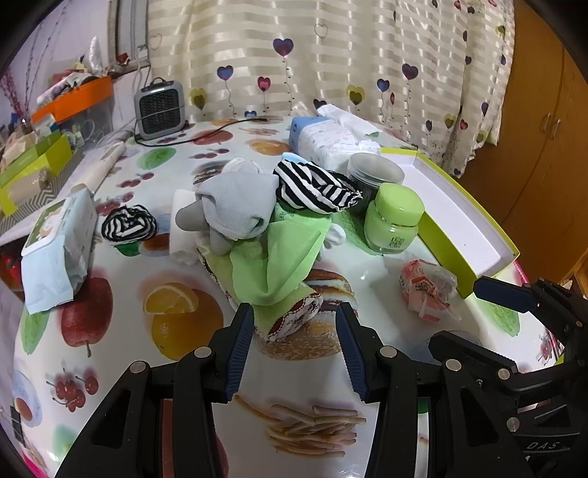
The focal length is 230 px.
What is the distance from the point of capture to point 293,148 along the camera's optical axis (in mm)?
361

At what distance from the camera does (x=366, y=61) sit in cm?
50.4

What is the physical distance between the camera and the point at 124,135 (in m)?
0.49

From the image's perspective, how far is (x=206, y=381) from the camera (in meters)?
0.07

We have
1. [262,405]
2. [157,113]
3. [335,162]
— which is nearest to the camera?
[262,405]

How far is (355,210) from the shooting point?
262 millimetres

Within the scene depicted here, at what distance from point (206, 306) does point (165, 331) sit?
0.04m

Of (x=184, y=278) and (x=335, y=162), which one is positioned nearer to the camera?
(x=184, y=278)

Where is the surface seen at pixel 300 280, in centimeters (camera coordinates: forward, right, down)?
(15.8, 0.5, 2.1)

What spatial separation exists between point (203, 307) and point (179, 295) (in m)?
0.03

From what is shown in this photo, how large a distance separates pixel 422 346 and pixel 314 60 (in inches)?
28.71

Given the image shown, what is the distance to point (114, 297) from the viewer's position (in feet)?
0.54

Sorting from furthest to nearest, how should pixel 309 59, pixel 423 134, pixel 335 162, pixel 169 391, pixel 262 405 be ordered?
pixel 423 134, pixel 309 59, pixel 335 162, pixel 262 405, pixel 169 391

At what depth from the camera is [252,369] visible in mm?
144

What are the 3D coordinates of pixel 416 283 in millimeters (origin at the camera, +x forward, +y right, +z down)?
(174, 106, 29)

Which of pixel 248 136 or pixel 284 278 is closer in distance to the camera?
pixel 284 278

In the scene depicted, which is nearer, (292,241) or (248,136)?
(292,241)

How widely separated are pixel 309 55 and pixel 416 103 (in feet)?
1.47

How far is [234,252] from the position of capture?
159 mm

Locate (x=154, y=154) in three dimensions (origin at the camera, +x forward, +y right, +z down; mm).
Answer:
(357, -274, -189)

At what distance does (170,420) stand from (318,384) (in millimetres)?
112

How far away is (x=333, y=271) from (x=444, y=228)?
19.1 cm

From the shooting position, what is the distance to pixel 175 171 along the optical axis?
30.8cm
